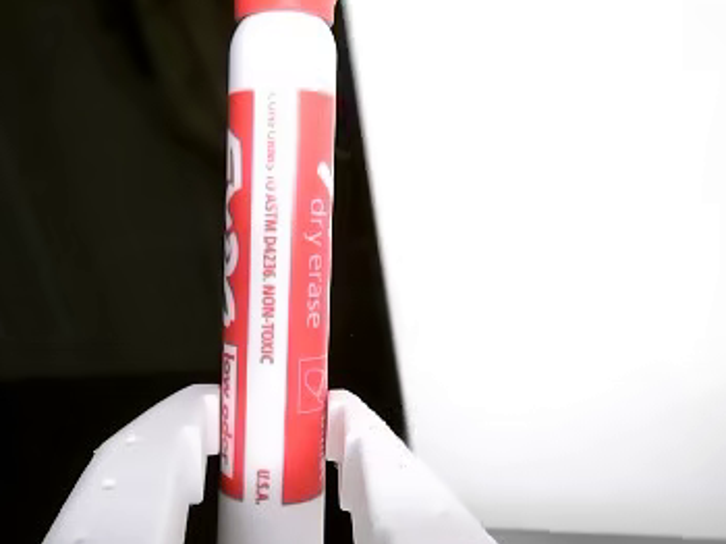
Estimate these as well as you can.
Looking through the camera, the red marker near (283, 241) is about 14.4 cm away.
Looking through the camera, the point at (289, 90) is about 14.3 cm away.
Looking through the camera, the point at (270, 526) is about 14.7 cm away.
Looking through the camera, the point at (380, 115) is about 25.9 cm away.
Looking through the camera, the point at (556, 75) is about 24.7 cm away.
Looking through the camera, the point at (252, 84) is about 14.4 cm away.
